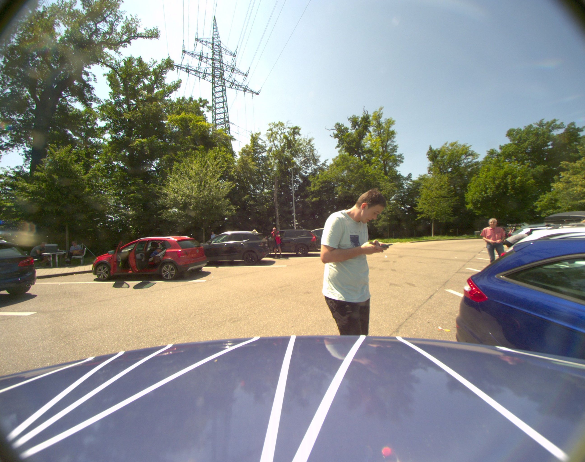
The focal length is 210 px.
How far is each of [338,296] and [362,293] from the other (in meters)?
0.19

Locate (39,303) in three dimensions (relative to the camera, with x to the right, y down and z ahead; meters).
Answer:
(-6.63, 1.82, 5.35)

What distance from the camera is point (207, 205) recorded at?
16.1 meters

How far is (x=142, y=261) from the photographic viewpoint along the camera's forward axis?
22.6 ft

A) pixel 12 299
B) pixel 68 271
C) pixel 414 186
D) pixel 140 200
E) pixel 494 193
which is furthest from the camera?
pixel 414 186

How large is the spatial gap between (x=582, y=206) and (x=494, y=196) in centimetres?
1154

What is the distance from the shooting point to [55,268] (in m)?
9.85

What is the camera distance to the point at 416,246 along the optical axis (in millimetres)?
18202

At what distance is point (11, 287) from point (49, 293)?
4.55 ft

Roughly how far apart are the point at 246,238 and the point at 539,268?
356 inches

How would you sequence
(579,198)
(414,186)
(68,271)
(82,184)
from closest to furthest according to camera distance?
(68,271) < (82,184) < (579,198) < (414,186)

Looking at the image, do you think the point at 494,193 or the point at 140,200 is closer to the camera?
the point at 140,200

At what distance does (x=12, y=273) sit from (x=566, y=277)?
9731mm

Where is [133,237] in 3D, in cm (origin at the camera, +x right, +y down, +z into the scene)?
(-1545, 41, 1985)

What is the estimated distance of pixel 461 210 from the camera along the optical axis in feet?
126

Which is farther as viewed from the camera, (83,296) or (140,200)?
(140,200)

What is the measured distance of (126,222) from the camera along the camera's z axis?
19137mm

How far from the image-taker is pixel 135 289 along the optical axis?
645 cm

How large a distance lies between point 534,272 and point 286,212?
28.4 metres

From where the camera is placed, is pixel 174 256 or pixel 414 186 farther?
pixel 414 186

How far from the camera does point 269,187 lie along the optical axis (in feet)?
96.2

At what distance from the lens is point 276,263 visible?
428 inches

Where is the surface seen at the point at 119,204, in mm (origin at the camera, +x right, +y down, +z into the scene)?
(-18824, -3098, 22192)
